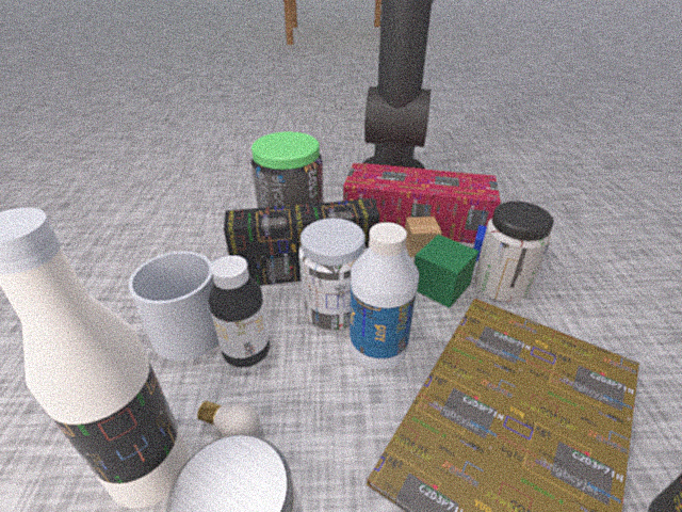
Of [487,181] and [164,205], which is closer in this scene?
[487,181]

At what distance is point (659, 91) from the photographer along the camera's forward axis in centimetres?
113.1

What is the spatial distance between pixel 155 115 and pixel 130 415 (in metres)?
0.89

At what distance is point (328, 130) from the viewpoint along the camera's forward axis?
90.0 centimetres

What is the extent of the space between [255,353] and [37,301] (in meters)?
0.22

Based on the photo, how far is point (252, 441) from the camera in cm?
31.2

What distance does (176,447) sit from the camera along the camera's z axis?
12.13 inches

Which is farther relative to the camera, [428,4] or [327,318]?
[428,4]

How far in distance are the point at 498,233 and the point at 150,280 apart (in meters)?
0.36

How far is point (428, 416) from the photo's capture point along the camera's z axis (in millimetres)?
356

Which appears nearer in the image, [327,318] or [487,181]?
[327,318]

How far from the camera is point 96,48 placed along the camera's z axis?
1.54m

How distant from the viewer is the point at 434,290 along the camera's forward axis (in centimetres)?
47.3

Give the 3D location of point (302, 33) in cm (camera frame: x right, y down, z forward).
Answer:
(-16.7, -95.6, 178.3)

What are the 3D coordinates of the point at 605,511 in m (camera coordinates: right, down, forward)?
(0.190, 0.183, 0.297)

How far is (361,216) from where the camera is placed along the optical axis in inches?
18.30

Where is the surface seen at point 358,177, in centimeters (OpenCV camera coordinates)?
(2.4, -10.9, 57.5)

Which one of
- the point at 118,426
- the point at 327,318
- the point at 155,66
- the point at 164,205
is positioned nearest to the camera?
the point at 118,426

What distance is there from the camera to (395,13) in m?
0.52

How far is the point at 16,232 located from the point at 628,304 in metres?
0.56

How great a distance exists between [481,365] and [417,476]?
0.13 metres

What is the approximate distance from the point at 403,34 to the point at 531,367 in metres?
0.42

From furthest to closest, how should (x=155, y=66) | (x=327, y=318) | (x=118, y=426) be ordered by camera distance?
(x=155, y=66)
(x=327, y=318)
(x=118, y=426)
